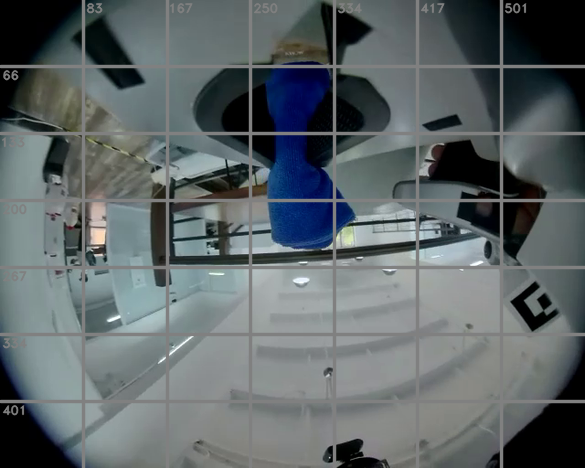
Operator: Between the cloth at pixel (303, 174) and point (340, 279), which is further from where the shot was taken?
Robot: I think point (340, 279).
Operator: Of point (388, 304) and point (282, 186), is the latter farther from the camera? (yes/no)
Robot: no
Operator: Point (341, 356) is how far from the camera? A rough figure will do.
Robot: Point (341, 356) sits about 2.6m away.
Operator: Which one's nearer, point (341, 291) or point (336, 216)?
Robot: Point (336, 216) is nearer the lens.
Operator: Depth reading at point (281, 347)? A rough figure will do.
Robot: Maybe 3.0m.
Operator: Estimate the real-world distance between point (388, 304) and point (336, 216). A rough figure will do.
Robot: Roughly 5.6m in a straight line.
